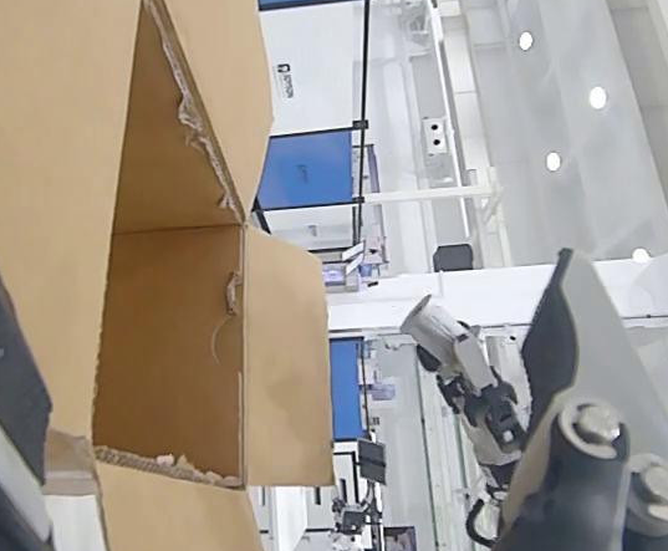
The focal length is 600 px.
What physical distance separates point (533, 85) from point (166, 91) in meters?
8.25

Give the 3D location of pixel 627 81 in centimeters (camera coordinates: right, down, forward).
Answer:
(332.0, -220.2, 689.9)

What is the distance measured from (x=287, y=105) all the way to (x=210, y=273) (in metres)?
3.73

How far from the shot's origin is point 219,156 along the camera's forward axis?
0.45 metres

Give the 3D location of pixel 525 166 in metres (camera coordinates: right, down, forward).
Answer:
(2.402, -1.384, 7.691)

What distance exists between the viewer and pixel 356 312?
23.603ft

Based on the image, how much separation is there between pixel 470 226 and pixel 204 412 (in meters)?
7.37

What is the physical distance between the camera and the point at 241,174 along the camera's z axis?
509mm

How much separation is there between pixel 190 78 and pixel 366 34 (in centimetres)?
334.5

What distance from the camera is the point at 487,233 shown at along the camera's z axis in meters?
7.58

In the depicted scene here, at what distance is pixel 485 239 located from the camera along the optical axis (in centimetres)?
760.3

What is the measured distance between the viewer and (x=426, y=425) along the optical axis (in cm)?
815.9

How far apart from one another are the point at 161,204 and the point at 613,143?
7599mm

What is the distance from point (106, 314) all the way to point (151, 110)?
23.3cm

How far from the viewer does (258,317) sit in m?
0.55

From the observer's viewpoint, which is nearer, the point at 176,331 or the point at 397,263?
the point at 176,331

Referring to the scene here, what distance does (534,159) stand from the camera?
7.71 metres

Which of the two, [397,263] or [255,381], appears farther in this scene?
[397,263]

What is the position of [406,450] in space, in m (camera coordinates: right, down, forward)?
(0.933, 2.291, 8.122)

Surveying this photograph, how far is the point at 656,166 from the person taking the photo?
22.245ft
